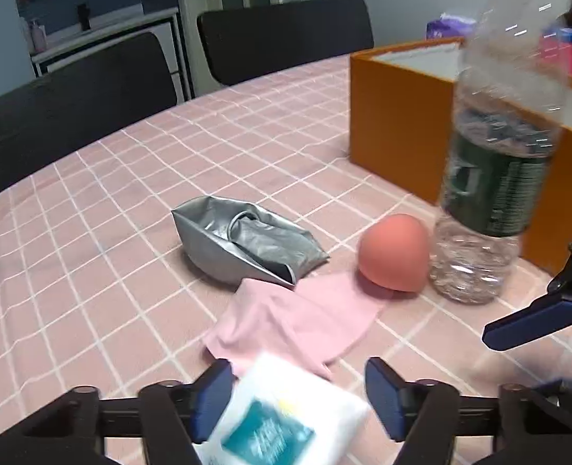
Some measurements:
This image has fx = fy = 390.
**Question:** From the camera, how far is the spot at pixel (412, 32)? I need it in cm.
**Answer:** 95.1 centimeters.

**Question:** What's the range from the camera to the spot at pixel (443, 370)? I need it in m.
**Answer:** 0.209 meters.

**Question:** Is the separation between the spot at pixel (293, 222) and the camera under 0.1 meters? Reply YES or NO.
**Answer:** NO.

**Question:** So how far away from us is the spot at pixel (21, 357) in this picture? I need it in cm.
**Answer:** 23.9 centimeters.

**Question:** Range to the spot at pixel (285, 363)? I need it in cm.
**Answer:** 20.7 centimeters.

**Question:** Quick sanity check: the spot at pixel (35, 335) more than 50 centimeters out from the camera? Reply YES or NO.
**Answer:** NO.

